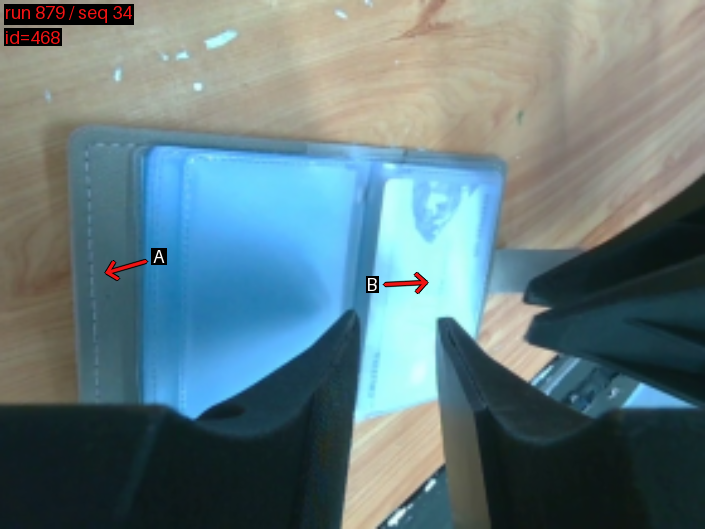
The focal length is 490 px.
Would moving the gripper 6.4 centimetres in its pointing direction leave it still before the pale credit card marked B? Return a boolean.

False

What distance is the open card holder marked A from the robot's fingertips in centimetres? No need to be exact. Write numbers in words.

Eight centimetres.

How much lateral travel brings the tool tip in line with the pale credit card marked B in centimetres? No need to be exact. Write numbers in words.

One centimetre right.

